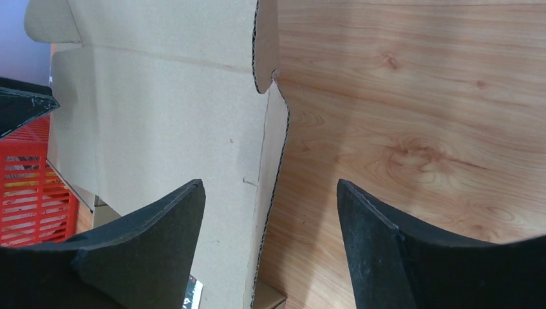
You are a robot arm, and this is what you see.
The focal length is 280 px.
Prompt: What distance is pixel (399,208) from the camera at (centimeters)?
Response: 19.8

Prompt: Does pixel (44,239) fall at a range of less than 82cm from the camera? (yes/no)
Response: yes

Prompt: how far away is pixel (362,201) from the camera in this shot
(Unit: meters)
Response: 0.105

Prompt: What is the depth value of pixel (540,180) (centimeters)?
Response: 15.5

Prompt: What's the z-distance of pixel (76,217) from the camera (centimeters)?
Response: 54.0

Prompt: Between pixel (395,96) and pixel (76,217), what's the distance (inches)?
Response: 23.9

